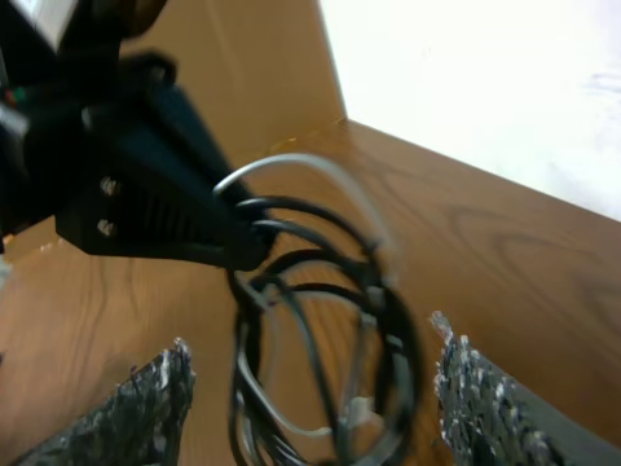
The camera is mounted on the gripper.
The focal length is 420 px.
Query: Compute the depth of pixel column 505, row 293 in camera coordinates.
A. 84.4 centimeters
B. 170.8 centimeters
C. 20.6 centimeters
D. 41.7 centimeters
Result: D
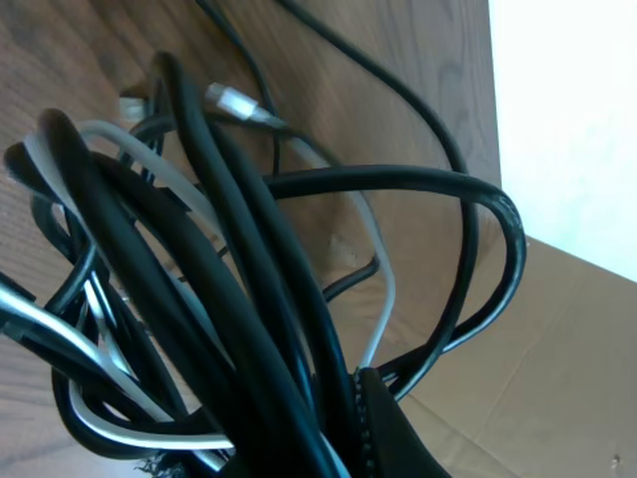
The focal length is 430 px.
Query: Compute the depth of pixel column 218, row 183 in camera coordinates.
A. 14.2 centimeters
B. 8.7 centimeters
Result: B
